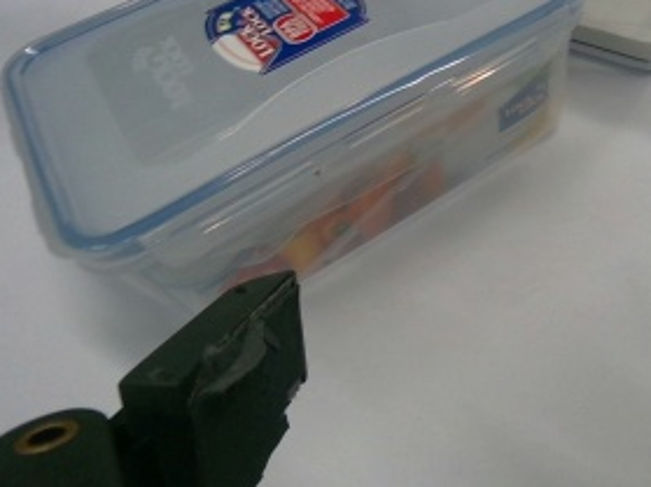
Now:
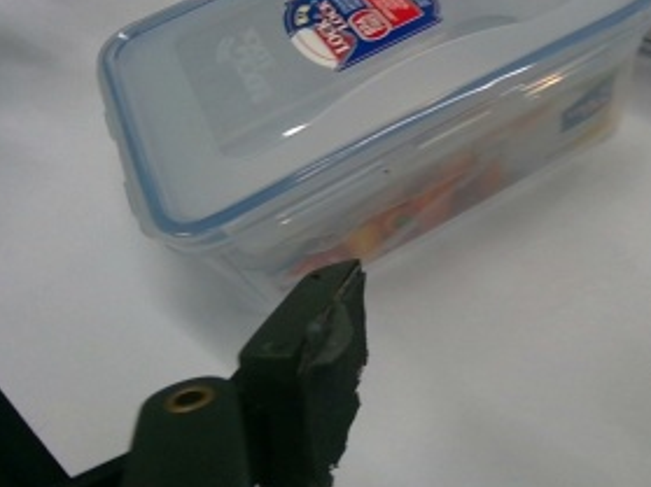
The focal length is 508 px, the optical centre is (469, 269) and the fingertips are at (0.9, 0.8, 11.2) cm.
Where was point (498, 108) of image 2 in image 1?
[431, 103]
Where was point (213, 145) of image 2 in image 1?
[128, 155]
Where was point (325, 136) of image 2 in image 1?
[249, 139]
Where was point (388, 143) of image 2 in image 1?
[317, 143]
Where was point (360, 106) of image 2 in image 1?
[286, 107]
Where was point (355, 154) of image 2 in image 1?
[282, 156]
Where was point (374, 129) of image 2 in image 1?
[301, 129]
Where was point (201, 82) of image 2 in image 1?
[116, 92]
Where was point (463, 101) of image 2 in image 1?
[394, 96]
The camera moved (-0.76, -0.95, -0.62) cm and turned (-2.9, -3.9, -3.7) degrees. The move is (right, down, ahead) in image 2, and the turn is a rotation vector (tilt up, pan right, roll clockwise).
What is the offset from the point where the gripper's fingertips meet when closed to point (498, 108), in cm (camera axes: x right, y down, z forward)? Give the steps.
Same point in image 1: (431, 103)
Lens distortion: small
With the camera's turn undone = (431, 103) rotated by (2.9, 3.9, 3.7) degrees = (477, 73)
Disparity in y = 73 - 108 = -35 px
Pixels from centre = 73 - 269 = -196 px
Depth = (focal length * move down - pixels from centre * move ahead) / disparity = (508 * (-0.95) - (-196) * (-0.62)) / (-35) = (-482.6 - 121.52) / (-35) = -604.12 / (-35) = 17.3 cm
Right of the camera = (x - centre x) * depth / focal length = (498 - 469) * 17.3 / 508 = 1.0 cm
Down from the camera = (y - centre y) * depth / focal length = (108 - 269) * 17.3 / 508 = -5.5 cm
From the fingertips = (right, down, depth) - fingertips = (1.0, -5.5, 17.3) - (0.9, 0.8, 11.2) = (0.1, -6.3, 6.1) cm
Would the fingertips close on that exact spot? no
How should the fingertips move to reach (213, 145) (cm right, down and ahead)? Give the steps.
Same point in image 1: (128, 155)
Lens distortion: small
With the camera's turn undone = (128, 155) rotated by (2.9, 3.9, 3.7) degrees = (180, 113)
Disparity in x = 180 - 213 = -33 px
Pixels from centre = 180 - 469 = -289 px
Depth = (focal length * move right - pixels from centre * move ahead) / disparity = (508 * (-0.76) - (-289) * (-0.62)) / (-33) = (-386.08 - 179.18) / (-33) = -565.26 / (-33) = 17.1 cm
Right of the camera = (x - centre x) * depth / focal length = (213 - 469) * 17.1 / 508 = -8.6 cm
Down from the camera = (y - centre y) * depth / focal length = (145 - 269) * 17.1 / 508 = -4.2 cm
From the fingertips = (right, down, depth) - fingertips = (-8.6, -4.2, 17.1) - (0.9, 0.8, 11.2) = (-9.5, -5.0, 5.9) cm
Would the fingertips close on that exact spot? no
